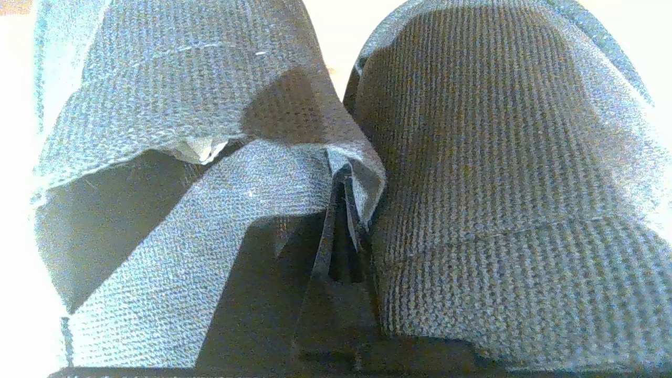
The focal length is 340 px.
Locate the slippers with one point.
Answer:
[472,173]

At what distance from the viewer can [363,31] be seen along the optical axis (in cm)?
31.4
